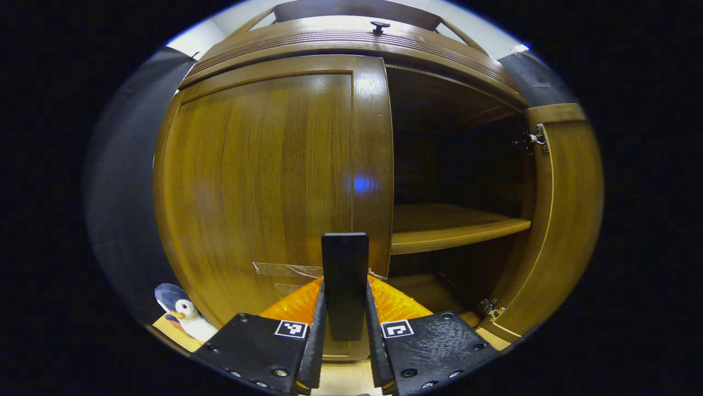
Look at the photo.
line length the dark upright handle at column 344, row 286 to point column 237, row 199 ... 12 cm
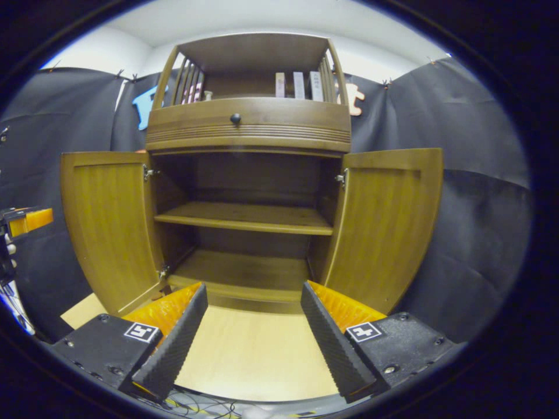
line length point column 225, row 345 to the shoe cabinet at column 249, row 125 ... 69 cm
